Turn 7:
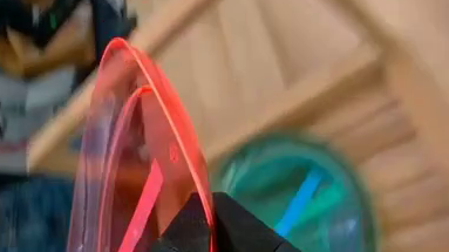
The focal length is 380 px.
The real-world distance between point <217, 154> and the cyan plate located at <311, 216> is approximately 10.0 cm.
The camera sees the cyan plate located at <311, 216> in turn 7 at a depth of 30.0 cm.
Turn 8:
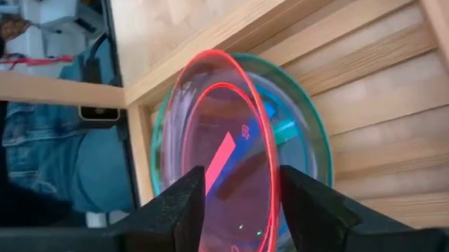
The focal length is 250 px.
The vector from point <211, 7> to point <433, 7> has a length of 15.0 cm.
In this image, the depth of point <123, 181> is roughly 45.3 cm.
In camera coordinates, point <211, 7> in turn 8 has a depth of 20.9 cm.
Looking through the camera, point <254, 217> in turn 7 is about 8.8 cm away.
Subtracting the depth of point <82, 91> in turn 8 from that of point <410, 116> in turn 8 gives -9.6 cm.
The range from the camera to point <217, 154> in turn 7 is 35.2 cm.
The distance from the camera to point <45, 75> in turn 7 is 106.5 cm.
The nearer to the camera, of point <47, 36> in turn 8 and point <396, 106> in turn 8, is point <396, 106> in turn 8.
